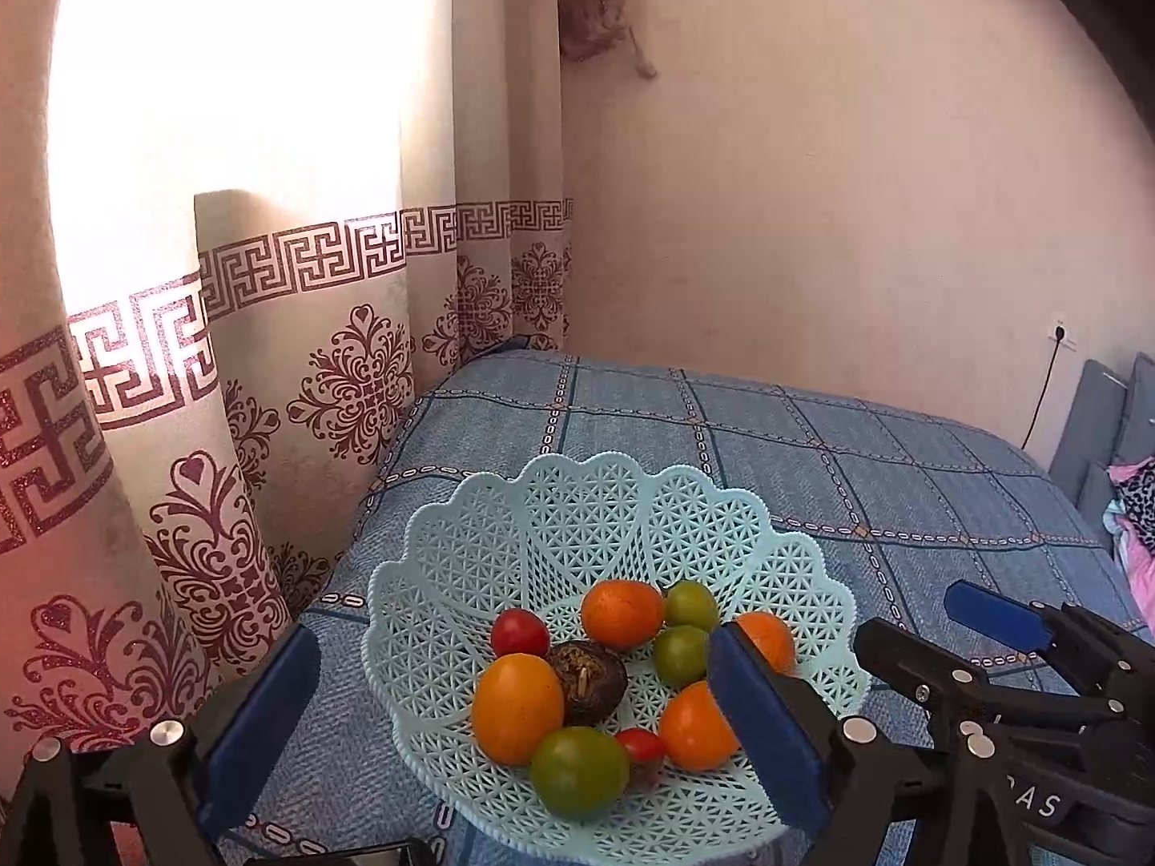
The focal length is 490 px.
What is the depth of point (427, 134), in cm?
37.6
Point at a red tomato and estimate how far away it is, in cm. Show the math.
Location: (516, 630)
Edge pixels: (491, 632), (548, 632)
Size in pixels = 548 - 491 = 57 px
Real size: about 2.6 cm
Distance = focal length * real size / size in pixels = 490 * 2.6 / 57 = 22.4 cm
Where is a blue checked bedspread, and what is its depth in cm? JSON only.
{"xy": [912, 504], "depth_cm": 32.5}
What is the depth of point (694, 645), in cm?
20.1
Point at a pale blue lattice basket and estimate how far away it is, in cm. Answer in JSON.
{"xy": [534, 540], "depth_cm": 26.7}
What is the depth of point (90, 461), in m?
0.103
